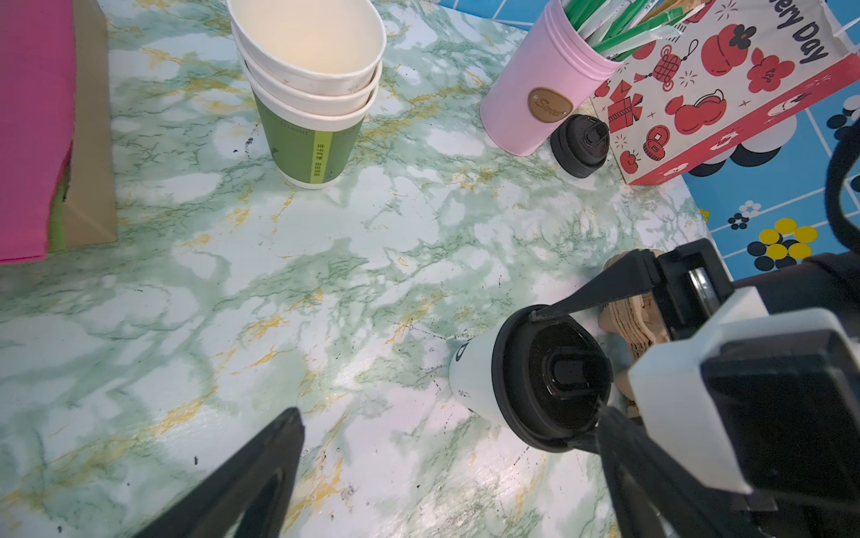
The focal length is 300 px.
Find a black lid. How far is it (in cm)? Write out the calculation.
Pixel: (580, 137)
Endpoints: (558, 162), (606, 125)
Span in the image = sqrt((606 - 558)^2 + (162 - 125)^2) = 61 px
Actual span: about 9.5 cm
Distance = focal length * actual span / span in the image = 300 * 9.5 / 61 = 46.7 cm
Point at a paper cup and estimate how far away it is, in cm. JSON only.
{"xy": [311, 141], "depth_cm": 22.0}
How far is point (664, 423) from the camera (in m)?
0.090
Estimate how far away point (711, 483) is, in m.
0.082
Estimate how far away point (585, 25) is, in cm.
29.3
